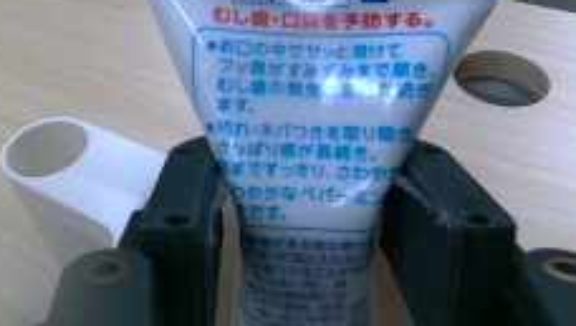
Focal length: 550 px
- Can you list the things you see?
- Toothpaste tube, gripper jaws, white hollow cylinder, wooden surface with a hole
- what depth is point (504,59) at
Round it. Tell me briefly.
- 32 cm.
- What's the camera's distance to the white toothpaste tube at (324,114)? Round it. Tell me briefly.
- Approximately 9 cm.
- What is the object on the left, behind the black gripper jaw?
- It is a white, hollow cylinder with an open end.
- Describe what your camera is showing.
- A white tube with blue and red Japanese text is between two black gripper jaws, above a light wooden surface with a white hollow cylinder and a round hole.
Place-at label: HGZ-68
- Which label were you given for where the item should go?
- HGZ-68
